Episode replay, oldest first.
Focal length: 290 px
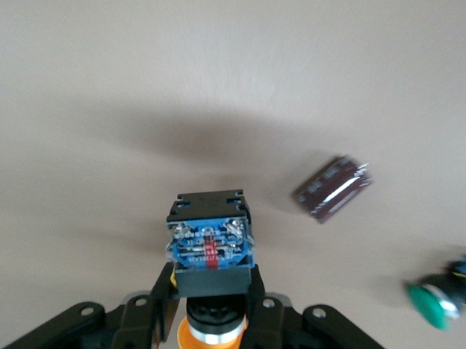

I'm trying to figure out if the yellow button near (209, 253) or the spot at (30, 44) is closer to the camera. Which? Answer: the yellow button near (209, 253)
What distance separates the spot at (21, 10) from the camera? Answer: 20.5 centimetres
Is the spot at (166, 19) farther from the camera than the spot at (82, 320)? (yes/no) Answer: yes
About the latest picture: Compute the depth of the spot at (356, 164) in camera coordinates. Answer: 21.8 centimetres
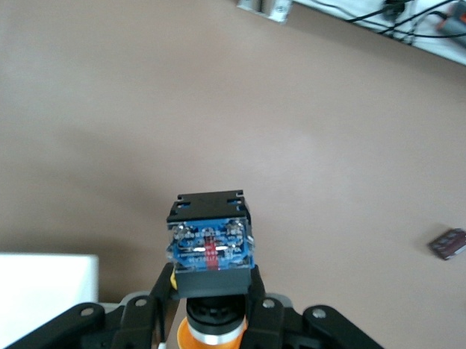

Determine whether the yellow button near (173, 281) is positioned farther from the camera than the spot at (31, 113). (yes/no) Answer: no
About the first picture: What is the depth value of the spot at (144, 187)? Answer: 23.7 centimetres
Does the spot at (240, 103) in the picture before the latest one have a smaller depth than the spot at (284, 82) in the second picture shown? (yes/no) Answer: yes
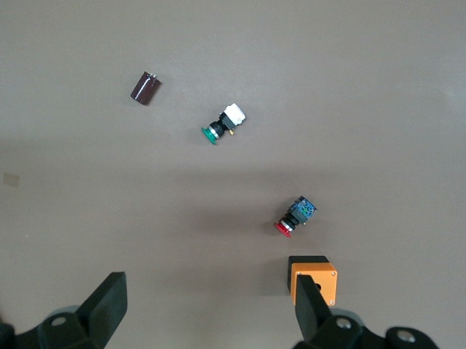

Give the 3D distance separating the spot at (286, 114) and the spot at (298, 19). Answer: 16.6 centimetres
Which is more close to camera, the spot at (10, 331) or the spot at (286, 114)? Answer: the spot at (10, 331)
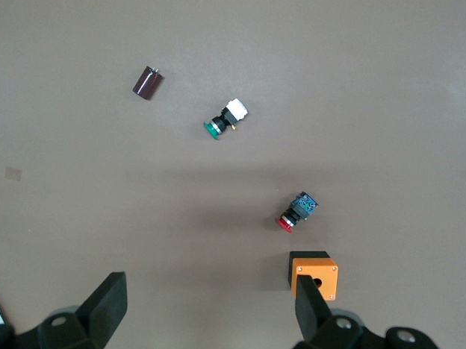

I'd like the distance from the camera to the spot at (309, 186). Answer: 56.3 centimetres
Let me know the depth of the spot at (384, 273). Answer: 60.0 centimetres
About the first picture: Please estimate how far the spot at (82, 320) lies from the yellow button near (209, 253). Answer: 5.6 centimetres
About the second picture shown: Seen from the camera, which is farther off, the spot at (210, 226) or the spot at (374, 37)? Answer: the spot at (374, 37)
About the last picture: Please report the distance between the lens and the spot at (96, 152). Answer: 54.6 centimetres
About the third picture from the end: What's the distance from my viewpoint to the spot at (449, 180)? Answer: 47.7 centimetres
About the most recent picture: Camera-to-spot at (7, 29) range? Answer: 50.4 centimetres
